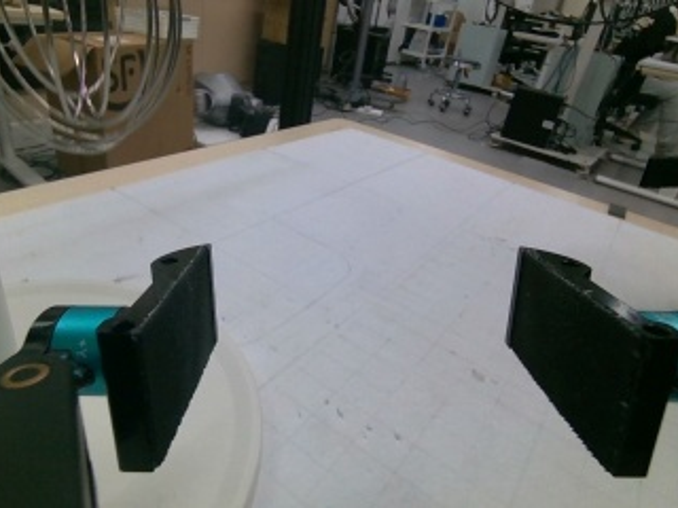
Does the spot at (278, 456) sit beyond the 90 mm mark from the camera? Yes
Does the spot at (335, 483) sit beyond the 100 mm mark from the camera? Yes
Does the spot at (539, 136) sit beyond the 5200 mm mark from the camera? No
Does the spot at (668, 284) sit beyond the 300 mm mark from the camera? Yes
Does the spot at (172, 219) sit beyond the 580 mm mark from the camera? No
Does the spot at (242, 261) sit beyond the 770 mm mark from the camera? No
